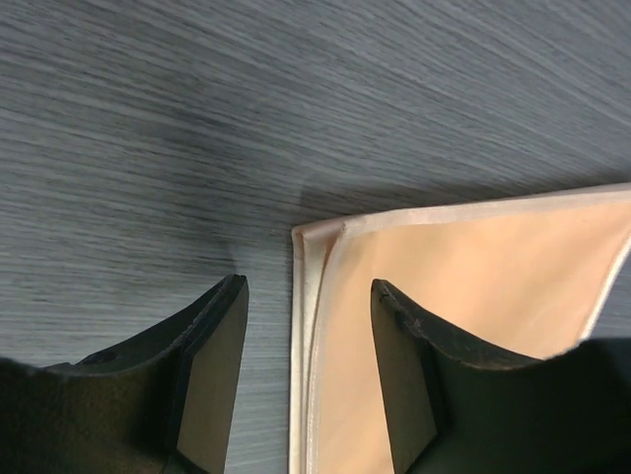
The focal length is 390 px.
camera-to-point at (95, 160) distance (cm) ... 12.3
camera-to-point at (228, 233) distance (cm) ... 15.1
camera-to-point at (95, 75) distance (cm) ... 11.5
